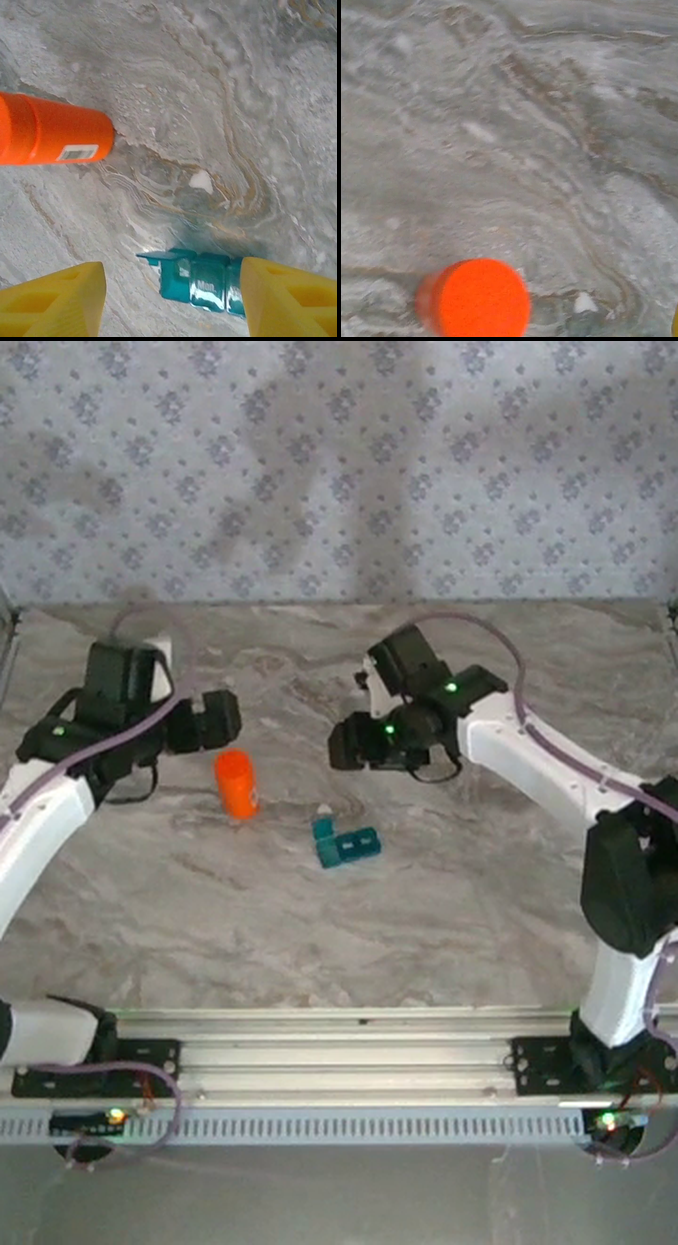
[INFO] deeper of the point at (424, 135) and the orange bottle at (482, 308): The point at (424, 135)
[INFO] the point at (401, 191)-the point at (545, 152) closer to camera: The point at (401, 191)
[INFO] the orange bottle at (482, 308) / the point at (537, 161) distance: 7.4 inches
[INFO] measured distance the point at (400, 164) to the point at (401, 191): 1.0 inches
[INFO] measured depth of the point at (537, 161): 14.2 inches
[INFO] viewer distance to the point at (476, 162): 13.4 inches
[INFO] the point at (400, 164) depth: 12.4 inches
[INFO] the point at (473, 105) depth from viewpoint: 14.0 inches
